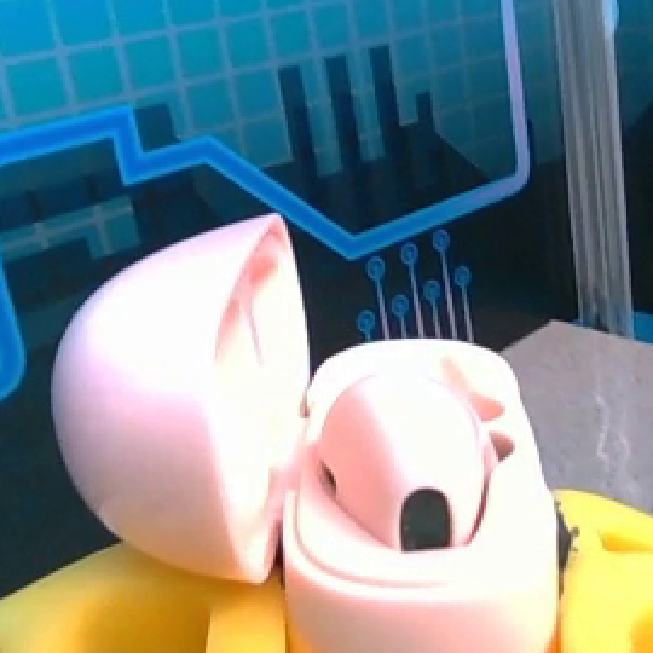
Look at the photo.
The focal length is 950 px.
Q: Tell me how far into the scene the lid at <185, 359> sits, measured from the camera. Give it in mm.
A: 64 mm.
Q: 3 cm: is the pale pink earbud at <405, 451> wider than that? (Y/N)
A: N.
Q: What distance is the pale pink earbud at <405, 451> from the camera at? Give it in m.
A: 0.069 m.
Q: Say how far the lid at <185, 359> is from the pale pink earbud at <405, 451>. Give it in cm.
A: 1.7 cm.
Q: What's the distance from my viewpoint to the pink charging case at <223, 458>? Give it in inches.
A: 2.5 in.
